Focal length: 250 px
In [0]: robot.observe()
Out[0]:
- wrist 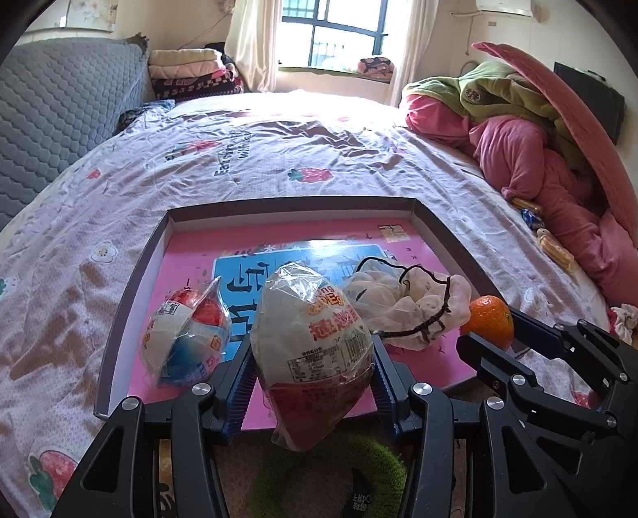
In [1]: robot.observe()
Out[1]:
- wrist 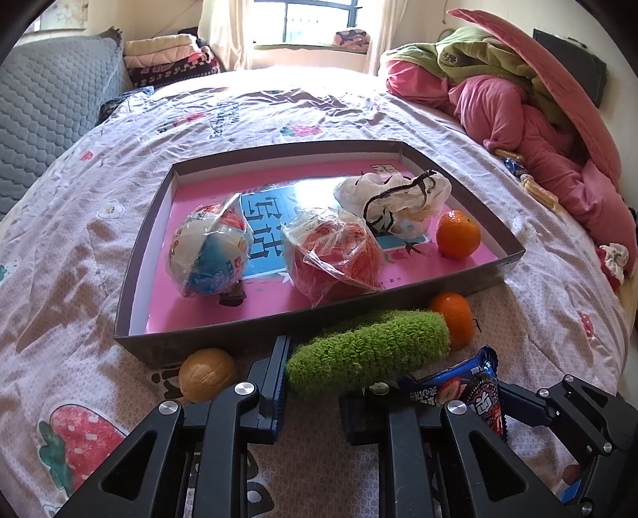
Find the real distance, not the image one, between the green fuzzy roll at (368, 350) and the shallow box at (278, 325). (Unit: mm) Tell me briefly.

Close to 61 mm.

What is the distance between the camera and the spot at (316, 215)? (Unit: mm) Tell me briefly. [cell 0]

Around 289 mm.

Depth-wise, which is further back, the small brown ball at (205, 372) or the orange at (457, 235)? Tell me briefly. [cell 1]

It's the orange.

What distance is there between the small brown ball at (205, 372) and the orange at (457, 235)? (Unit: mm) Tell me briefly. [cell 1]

Best guess: 194 mm.

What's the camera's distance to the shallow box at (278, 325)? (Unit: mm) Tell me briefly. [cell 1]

Somewhere near 122 mm.

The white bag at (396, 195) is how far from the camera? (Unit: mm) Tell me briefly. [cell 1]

Somewhere near 147 mm.

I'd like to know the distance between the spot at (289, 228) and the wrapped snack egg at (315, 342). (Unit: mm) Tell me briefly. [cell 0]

roughly 206 mm

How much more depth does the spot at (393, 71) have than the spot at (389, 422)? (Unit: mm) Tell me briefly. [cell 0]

Just about 2169 mm.

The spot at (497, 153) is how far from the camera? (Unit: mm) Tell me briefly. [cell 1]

Close to 489 mm.

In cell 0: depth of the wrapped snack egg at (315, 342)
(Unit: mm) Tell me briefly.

82 mm or so.

